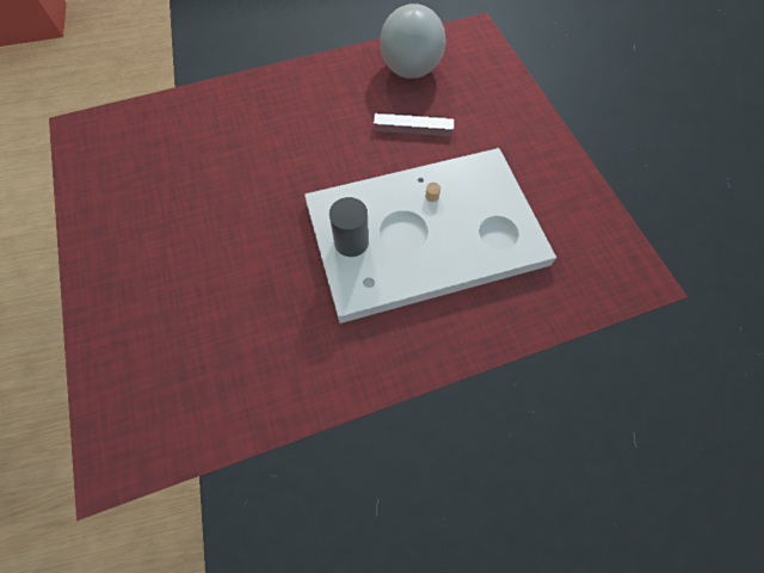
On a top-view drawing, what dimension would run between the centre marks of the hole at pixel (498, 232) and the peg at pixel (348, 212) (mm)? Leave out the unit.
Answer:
126
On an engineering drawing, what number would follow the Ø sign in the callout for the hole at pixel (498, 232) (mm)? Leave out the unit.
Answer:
34
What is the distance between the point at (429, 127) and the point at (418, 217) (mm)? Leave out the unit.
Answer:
106
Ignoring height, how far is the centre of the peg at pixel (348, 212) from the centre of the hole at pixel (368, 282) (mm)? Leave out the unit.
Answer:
41
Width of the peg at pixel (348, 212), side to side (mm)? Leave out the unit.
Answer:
30
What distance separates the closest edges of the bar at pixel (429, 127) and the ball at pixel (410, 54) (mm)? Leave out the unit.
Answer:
48
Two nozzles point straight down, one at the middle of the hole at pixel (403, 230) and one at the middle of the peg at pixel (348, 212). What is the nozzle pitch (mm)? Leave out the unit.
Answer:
46
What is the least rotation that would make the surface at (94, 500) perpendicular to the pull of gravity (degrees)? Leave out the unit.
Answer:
0
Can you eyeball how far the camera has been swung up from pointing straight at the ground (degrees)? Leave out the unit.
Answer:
25
